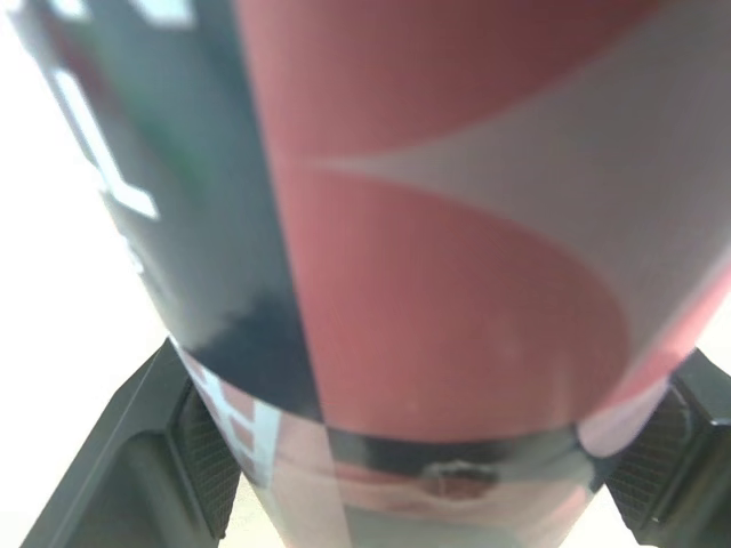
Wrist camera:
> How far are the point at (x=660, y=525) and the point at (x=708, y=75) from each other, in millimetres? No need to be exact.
roughly 61 millimetres
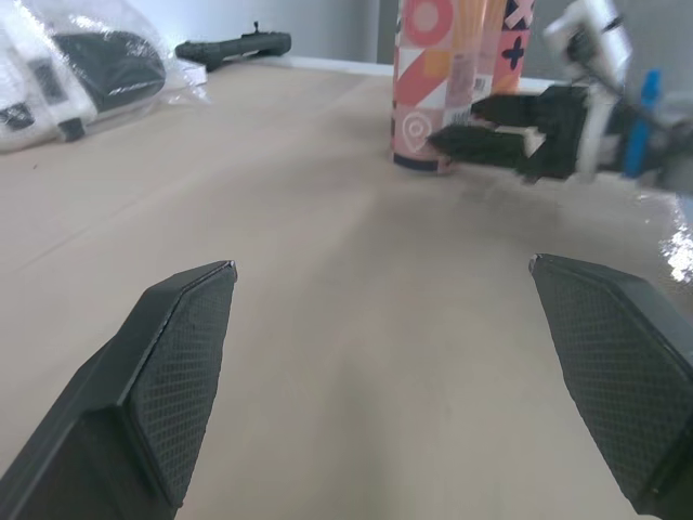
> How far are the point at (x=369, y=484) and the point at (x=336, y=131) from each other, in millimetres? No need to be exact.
roughly 377 millimetres
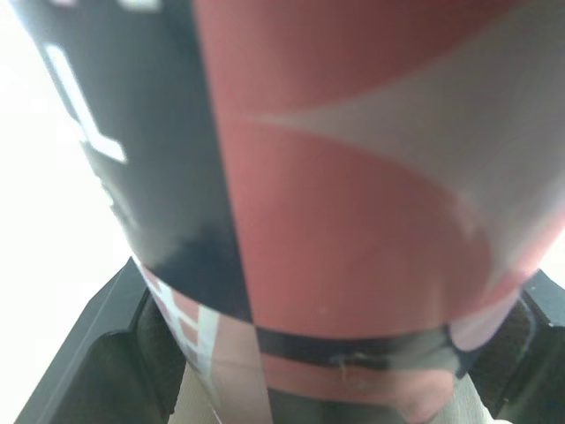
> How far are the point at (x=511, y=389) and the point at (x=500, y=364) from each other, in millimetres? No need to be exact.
roughly 4 millimetres
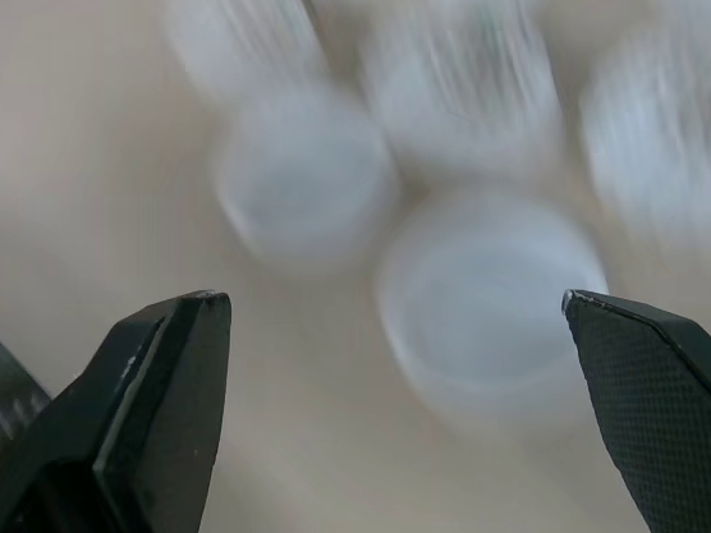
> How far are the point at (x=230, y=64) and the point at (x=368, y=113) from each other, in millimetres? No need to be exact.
roughly 71 millimetres
